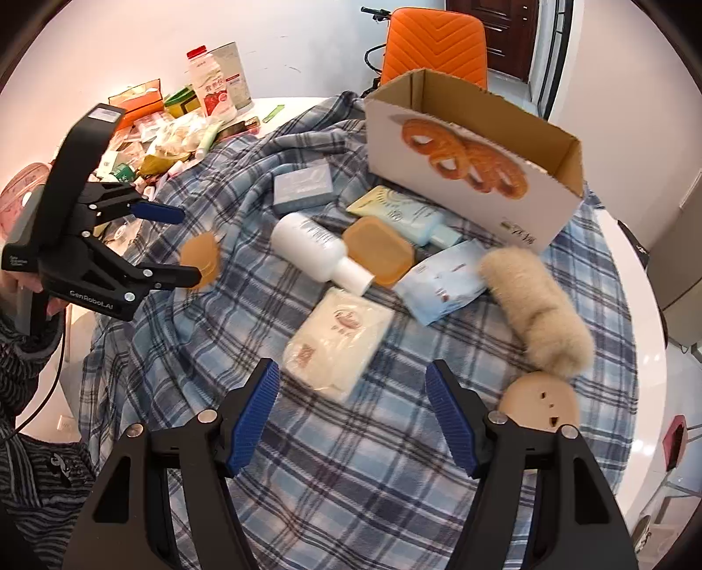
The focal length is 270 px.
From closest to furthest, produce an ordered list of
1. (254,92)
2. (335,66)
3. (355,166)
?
(355,166)
(254,92)
(335,66)

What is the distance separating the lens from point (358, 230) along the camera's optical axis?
0.737ft

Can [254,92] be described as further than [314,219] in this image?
Yes

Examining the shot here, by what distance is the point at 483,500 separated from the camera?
44mm

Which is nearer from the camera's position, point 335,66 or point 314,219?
point 314,219

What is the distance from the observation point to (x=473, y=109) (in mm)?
242

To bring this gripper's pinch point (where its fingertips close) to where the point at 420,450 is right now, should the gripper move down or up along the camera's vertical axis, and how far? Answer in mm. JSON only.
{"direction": "down", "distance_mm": 72}

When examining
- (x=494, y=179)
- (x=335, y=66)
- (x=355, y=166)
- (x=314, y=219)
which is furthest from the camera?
(x=335, y=66)

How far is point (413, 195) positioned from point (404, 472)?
25.6 centimetres

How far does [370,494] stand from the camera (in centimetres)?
14.7

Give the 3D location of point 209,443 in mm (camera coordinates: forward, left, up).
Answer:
(61, 41, -44)

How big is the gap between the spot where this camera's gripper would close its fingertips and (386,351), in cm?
7.4

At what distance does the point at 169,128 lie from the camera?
14.74 inches

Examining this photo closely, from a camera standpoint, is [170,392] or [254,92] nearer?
[170,392]

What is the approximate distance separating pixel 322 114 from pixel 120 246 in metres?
0.365

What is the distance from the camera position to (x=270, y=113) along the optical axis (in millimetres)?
421

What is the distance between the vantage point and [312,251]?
0.662 ft

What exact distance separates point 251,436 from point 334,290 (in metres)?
0.139

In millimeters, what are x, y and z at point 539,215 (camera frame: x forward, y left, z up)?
(177, -158, 65)

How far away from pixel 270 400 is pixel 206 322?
0.161 metres

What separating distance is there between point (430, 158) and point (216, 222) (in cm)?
23.5

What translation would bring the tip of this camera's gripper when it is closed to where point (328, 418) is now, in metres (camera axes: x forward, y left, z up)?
(0.050, 0.016, -0.053)

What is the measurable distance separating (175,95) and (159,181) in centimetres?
31.3

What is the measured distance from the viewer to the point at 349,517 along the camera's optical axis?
14.1 centimetres

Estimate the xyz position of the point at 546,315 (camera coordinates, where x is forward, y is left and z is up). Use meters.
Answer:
(0.152, -0.138, -0.016)

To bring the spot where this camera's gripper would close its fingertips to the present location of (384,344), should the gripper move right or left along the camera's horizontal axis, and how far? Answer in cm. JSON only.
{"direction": "right", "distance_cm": 2.5}

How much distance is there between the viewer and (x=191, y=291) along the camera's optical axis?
22.6cm
